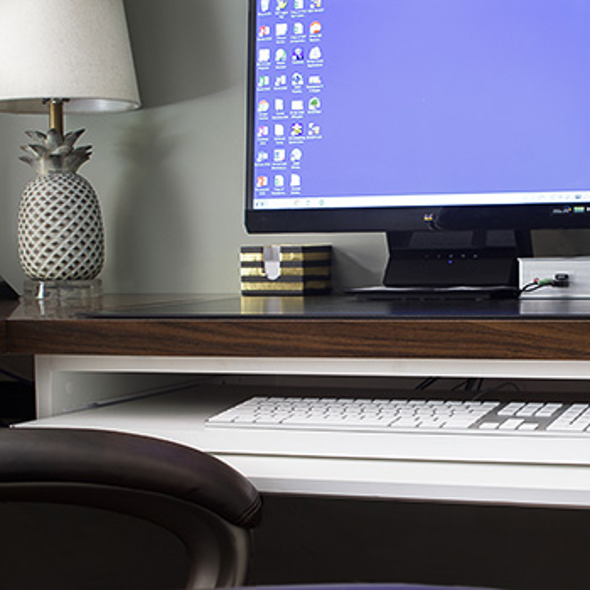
- Camera distance of the spacebar key? Report lengths in feet. Leave out the unit.
= 4.9
- Compare the depth of the white keyboard and the monitor stand at (452, 265). Which is farther?
= monitor stand
- Find how much deeper the spot at (105, 182) is than the spot at (368, 455) in this image. Report lengths in feet. Leave out the unit.
= 2.8
- Let me know the depth of the spot at (474, 203). Report lengths in feet. Leave out the unit.
= 6.0
- So how far away from us is the spot at (265, 48) in this picture? Report lengths in feet. Leave out the unit.
= 6.3
